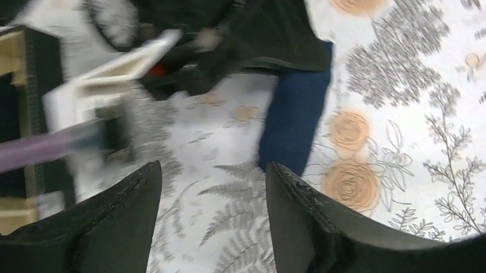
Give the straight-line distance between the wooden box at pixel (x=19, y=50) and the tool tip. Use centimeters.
25.1 cm.
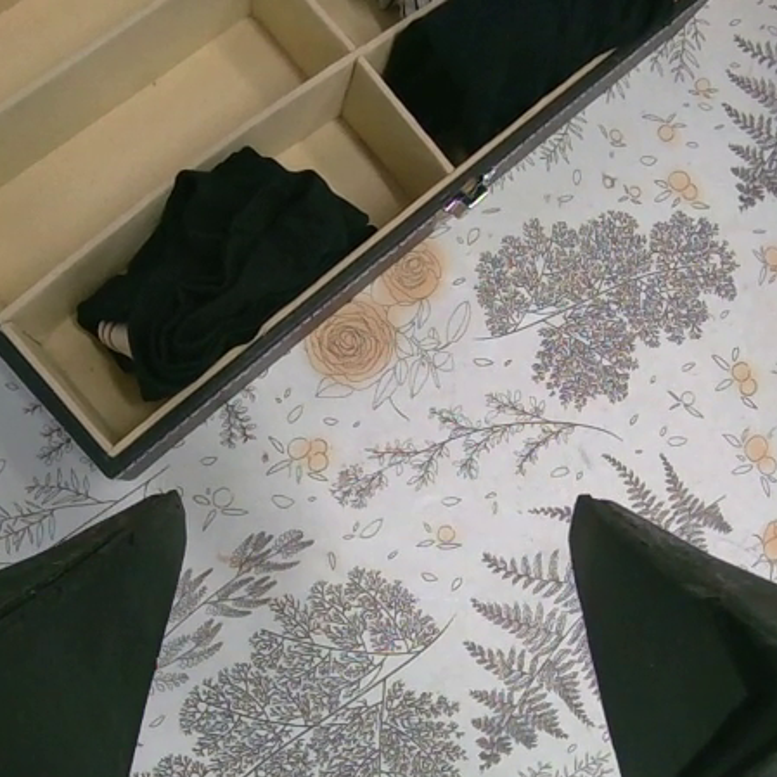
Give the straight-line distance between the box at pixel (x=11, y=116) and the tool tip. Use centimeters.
21.3 cm.
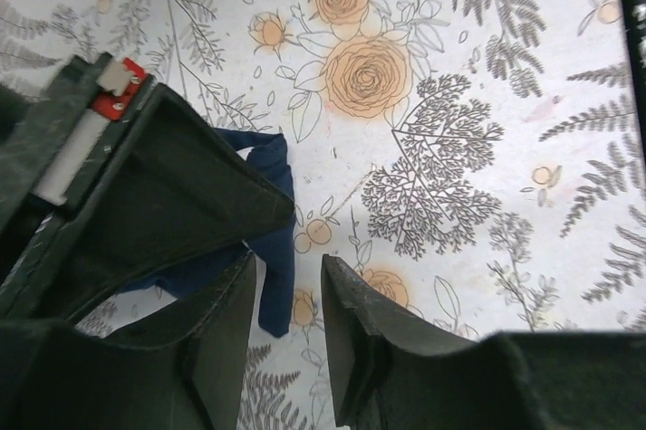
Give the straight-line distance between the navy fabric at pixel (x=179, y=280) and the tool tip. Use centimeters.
7.5 cm.
